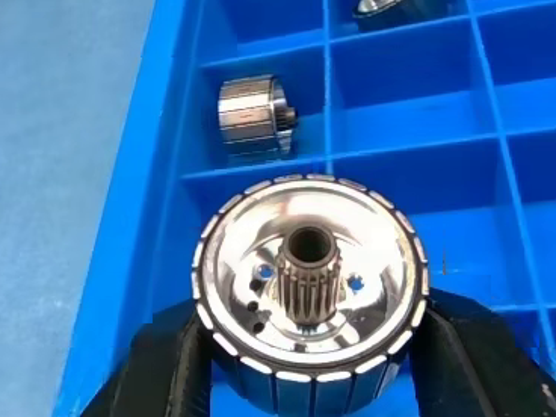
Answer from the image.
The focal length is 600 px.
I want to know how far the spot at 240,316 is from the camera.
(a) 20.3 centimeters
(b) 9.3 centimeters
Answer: b
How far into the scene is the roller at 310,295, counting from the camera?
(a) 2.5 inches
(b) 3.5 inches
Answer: b
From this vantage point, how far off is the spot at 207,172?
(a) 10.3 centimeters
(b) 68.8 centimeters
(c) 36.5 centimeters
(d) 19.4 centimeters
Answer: d
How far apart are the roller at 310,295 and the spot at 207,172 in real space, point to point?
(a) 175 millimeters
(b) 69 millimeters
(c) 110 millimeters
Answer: c
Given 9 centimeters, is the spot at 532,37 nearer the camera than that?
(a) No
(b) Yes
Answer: a
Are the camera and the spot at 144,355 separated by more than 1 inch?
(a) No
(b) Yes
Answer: b
